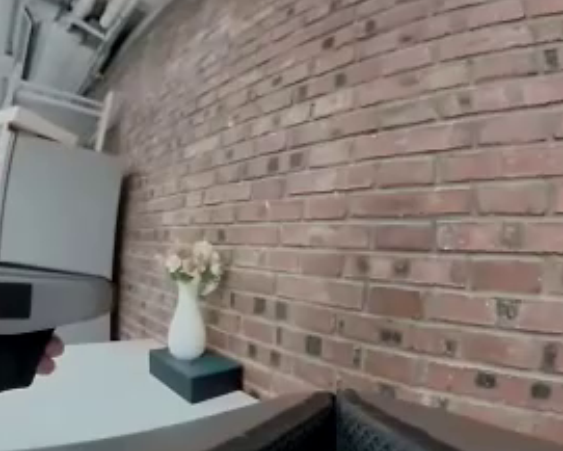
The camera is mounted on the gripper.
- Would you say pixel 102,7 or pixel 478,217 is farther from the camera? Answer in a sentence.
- Of pixel 102,7 and pixel 478,217, the more distant from the viewpoint is pixel 102,7.
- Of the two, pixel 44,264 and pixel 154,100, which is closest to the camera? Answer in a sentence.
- Of pixel 44,264 and pixel 154,100, the shallower in depth is pixel 44,264.
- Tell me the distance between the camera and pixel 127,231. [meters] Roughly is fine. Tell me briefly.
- Judging by eye, pixel 127,231 is 1.5 metres from the camera.
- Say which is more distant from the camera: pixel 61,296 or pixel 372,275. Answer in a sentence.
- From the camera's viewpoint, the farther of pixel 61,296 and pixel 372,275 is pixel 372,275.
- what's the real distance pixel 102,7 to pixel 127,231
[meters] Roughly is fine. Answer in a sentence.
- A string stretched from pixel 102,7 to pixel 127,231 would measure 1.7 metres.
